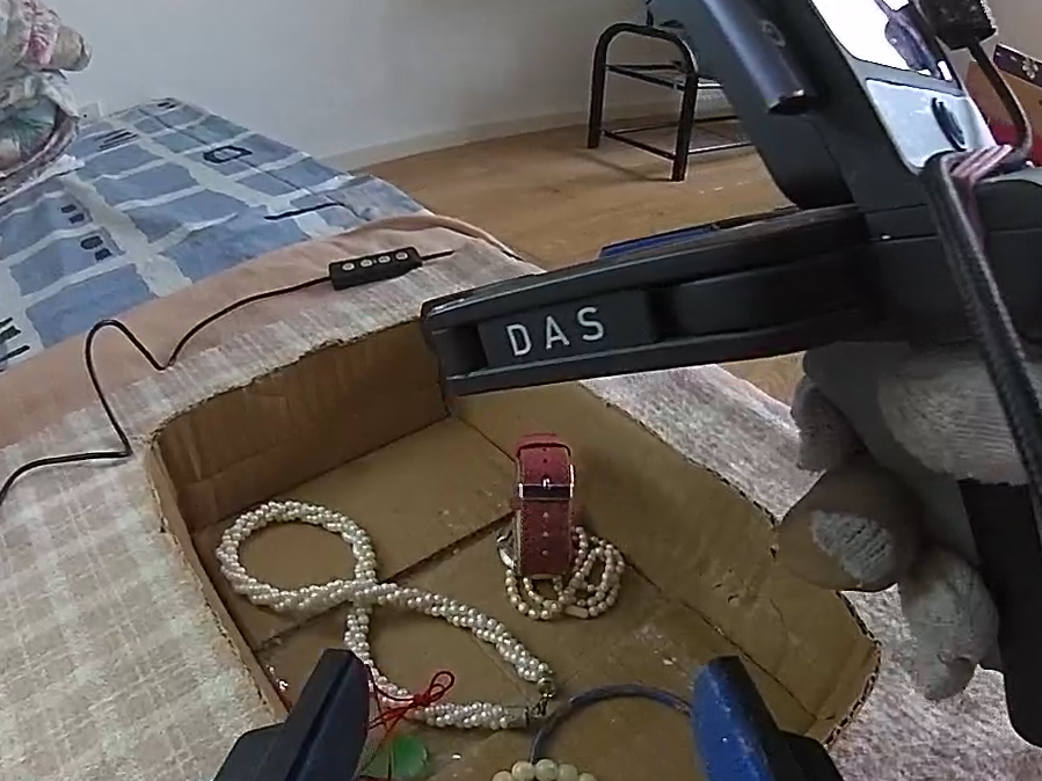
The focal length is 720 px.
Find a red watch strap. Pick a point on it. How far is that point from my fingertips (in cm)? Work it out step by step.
Where the fingertips would meet: at (523, 672), depth ~ 13.1 cm
Red watch strap: at (543, 459), depth ~ 26.0 cm
Forward = object depth - fingertip depth = 26.0 - 13.1 = 12.9 cm
Right of the fingertips ~ 0.7 cm
Down from the fingertips ~ -4.5 cm
Straight-line distance = sqrt(forward**2 + right**2 + down**2) = sqrt(12.9**2 + 0.7**2 + (-4.5)**2) = 13.7 cm
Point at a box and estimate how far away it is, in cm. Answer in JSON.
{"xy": [356, 428], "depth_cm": 33.6}
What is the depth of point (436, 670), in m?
0.257
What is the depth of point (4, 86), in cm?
64.6
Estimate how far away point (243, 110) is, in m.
1.343
